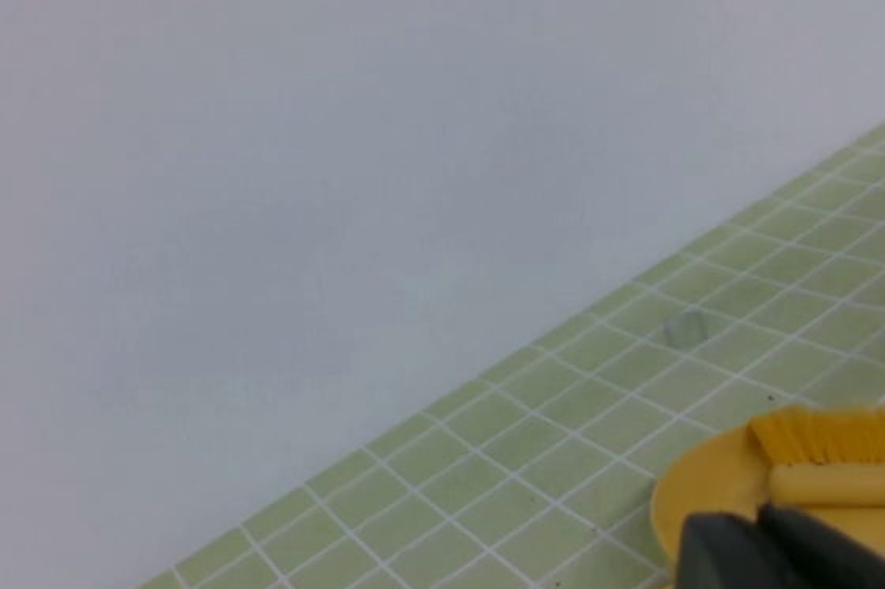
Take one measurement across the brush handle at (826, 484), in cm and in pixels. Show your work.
True size ~ 2.1 cm
Endpoints: (826, 465), (826, 506)
Size in the image = 506 - 465 = 41 px
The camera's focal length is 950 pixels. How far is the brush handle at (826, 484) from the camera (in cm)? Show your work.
Distance from the camera = focal length * true size / size in the image = 950 * 2.1 / 41 = 48.7 cm
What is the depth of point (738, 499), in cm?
49.6
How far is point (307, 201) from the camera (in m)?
0.551
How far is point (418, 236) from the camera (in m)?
0.599
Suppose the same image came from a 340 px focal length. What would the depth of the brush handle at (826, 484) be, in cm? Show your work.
Distance from the camera = focal length * true size / size in the image = 340 * 2.1 / 41 = 17.4 cm
